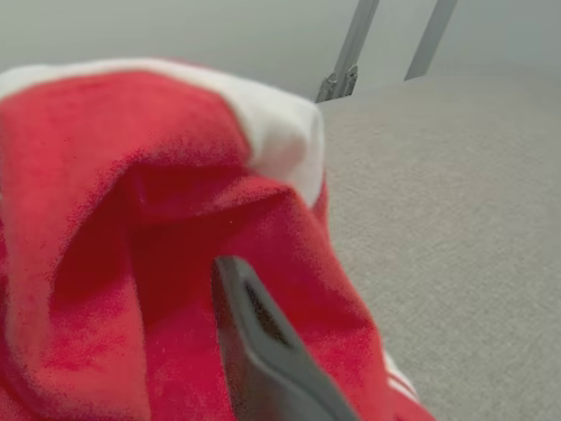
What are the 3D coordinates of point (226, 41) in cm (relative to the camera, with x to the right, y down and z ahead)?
(-8.4, -26.2, 87.6)

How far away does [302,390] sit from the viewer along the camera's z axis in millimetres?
77

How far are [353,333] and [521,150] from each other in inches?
18.89

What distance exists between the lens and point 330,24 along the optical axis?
1.079 meters

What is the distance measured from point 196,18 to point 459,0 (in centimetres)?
52.5

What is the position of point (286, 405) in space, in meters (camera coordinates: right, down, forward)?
(0.001, 0.026, 0.075)

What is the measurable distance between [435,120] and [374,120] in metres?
0.064

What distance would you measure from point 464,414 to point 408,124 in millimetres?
351

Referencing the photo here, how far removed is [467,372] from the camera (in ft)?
0.950

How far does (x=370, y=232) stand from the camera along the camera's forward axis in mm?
374

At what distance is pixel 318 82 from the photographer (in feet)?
3.806

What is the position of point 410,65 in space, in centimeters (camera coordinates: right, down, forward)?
(23.7, -27.9, 119.3)

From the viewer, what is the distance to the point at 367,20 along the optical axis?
118.5 centimetres

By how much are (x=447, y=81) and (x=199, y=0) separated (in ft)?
1.096

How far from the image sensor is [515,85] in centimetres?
79.3

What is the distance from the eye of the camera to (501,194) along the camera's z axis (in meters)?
0.469

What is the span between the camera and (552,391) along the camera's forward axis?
0.970 feet
